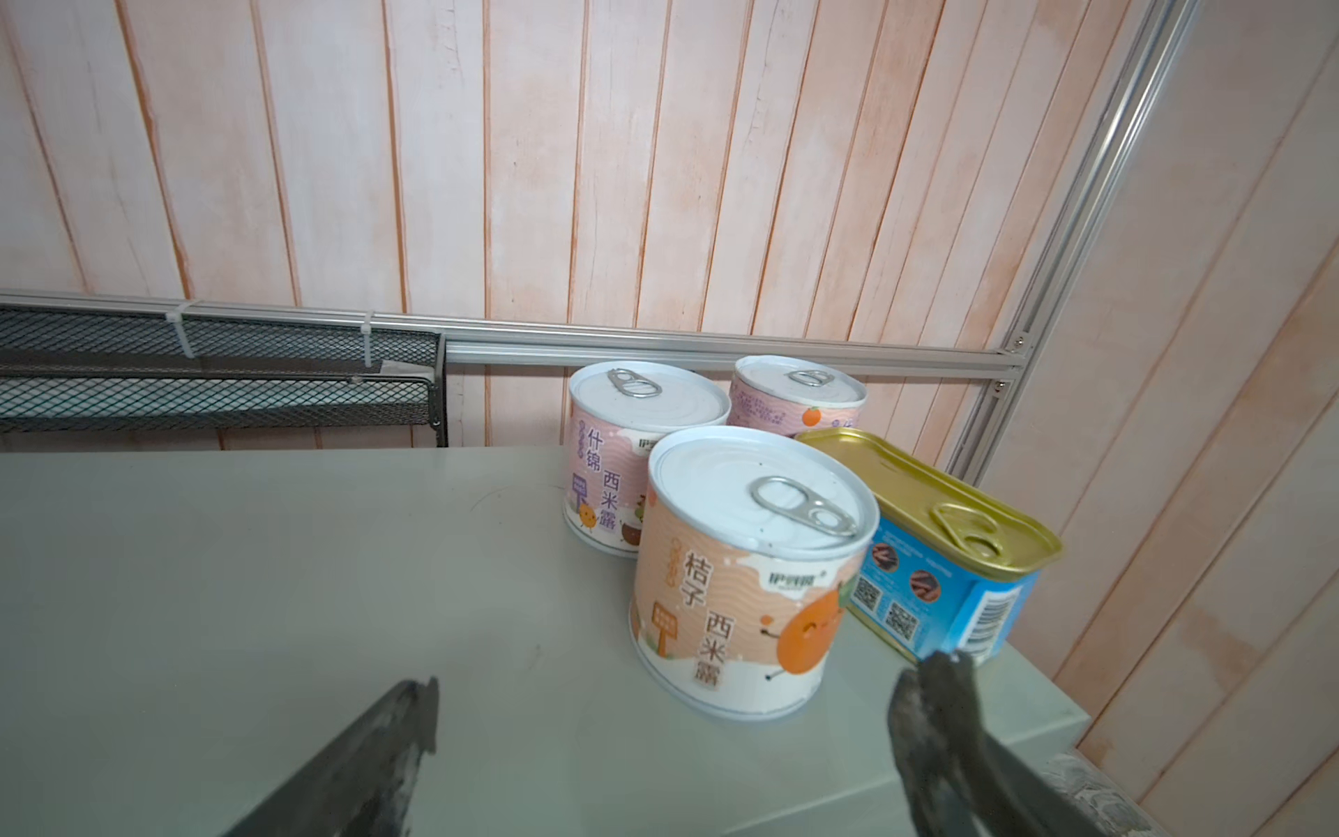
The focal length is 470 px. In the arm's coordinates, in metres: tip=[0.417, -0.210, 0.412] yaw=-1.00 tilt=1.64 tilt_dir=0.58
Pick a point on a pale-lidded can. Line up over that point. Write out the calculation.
Pale-lidded can: at (760, 513)
Where the gripper would land: below the picture
Gap right in the picture ≈ 0.032 m
Gap up in the picture ≈ 0.055 m
Picture right, in the arm's axes = (cos(yaw), sin(yaw)) = (cos(-1.00), sin(-1.00)) = (0.540, -0.841)
Picture up, in the arm's axes = (-sin(yaw), cos(yaw)) = (0.841, 0.540)
Move = gap right × picture right + gap up × picture up = 0.032 × (0.540, -0.841) + 0.055 × (0.841, 0.540) = (0.064, 0.003) m
New position = tip + move = (0.417, -0.210) + (0.064, 0.003) = (0.481, -0.207) m
Length of the move = √(0.064² + 0.003²) = 0.064 m
Lined up before moving (within 0.02 m)? 0.064 ≥ 0.02, so no
